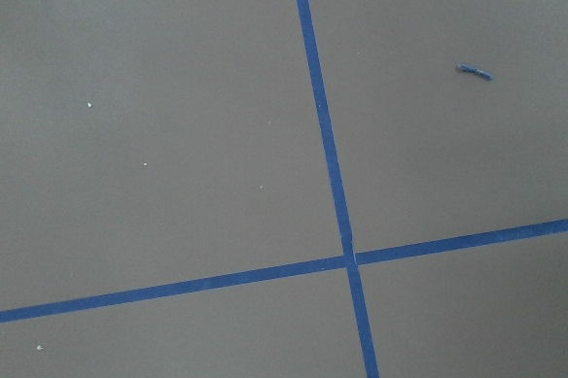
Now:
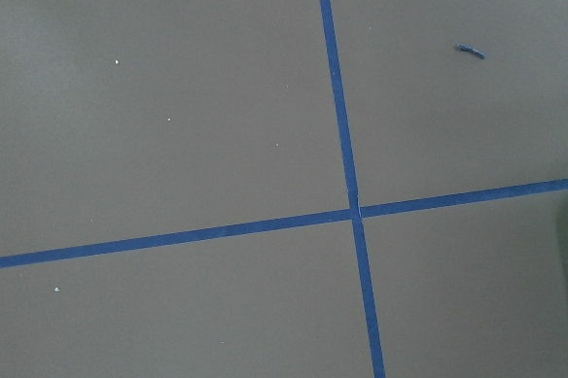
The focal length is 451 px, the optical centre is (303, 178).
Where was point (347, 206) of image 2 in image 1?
[341, 253]
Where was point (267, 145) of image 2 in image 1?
[251, 187]
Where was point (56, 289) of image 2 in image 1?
[39, 347]
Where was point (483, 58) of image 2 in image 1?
[491, 80]
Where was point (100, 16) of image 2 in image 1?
[72, 56]
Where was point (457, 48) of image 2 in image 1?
[459, 69]
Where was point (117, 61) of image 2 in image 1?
[89, 104]
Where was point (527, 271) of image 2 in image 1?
[551, 323]
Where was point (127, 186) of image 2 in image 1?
[105, 237]
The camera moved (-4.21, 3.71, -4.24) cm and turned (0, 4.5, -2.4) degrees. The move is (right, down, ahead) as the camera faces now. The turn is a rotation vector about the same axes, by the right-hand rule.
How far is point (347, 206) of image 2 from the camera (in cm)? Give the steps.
Match in image 1: (341, 253)
Lens distortion: small
With the camera's turn undone = (341, 253) rotated by (0, -4.5, 2.4) degrees = (302, 254)
Parallax in y = 254 − 206 = 48 px
Pixels from centre = 254 − 178 = 76 px
Depth = (focal length × move down − pixels from centre × move ahead) ÷ parallax = (451 × 3.71 − 76 × (-4.24)) ÷ 48 = (1673.21 − (-322.24)) ÷ 48 = 1995.45 ÷ 48 = 41.6 cm
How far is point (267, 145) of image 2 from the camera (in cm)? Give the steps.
Match in image 1: (251, 187)
Lens distortion: small
With the camera's turn undone = (251, 187) rotated by (0, -4.5, 2.4) degrees = (214, 184)
Parallax in x = 214 − 267 = -53 px
Pixels from centre = 214 − 303 = -89 px
Depth = (focal length × move right − pixels from centre × move ahead) ÷ parallax = (451 × (-4.21) − (-89) × (-4.24)) ÷ (-53) = (-1898.71 − 377.36) ÷ (-53) = -2276.07 ÷ (-53) = 42.9 cm
